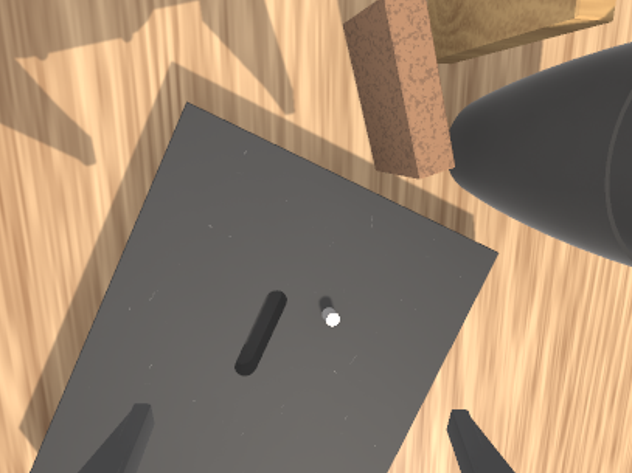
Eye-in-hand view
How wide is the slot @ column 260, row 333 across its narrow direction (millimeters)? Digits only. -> 11
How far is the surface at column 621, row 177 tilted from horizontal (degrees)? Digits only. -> 82
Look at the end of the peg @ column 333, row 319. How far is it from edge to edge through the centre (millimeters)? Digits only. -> 7
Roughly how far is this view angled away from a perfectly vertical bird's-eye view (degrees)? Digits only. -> 22
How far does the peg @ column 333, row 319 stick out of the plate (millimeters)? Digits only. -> 7
